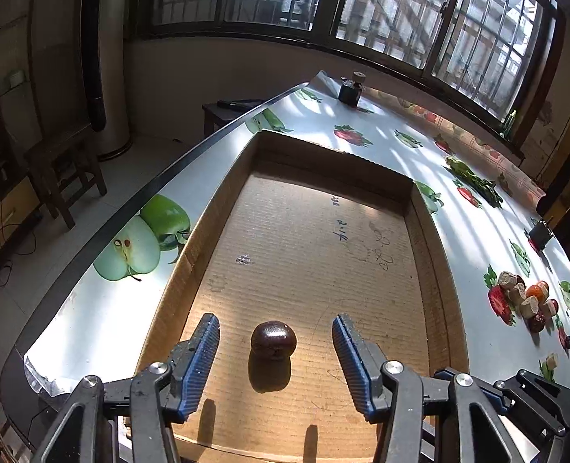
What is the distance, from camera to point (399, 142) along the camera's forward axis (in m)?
0.486

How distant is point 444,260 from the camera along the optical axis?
0.200 meters

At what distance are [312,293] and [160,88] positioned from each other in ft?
5.928

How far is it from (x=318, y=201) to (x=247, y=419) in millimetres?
213

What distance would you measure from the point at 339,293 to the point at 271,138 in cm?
19.2

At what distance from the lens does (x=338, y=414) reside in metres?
0.126

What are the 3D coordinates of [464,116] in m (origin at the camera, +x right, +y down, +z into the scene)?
(0.983, -0.653, 1.002)

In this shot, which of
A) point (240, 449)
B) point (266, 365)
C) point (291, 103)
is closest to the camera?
point (240, 449)

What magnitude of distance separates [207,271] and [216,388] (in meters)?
0.086

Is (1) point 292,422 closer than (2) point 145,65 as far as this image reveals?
Yes

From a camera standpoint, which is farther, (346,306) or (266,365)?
(346,306)

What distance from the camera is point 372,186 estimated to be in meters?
0.298

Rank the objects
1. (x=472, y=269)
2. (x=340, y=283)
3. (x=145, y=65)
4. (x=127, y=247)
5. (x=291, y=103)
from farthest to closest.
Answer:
(x=145, y=65)
(x=291, y=103)
(x=472, y=269)
(x=340, y=283)
(x=127, y=247)

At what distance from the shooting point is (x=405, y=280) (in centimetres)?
21.7

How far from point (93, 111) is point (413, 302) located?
74.84 inches

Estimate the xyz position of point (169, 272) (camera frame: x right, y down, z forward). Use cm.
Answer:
(-8.8, 3.0, 17.4)

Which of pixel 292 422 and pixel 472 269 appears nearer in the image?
pixel 292 422

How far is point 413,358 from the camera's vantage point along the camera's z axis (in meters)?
0.162

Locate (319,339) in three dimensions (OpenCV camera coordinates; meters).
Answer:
(0.025, 0.074, 0.161)

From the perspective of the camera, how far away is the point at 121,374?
4.37 inches

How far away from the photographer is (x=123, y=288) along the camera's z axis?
14.9 centimetres

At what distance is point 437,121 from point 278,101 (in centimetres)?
51.9

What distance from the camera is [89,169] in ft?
3.814
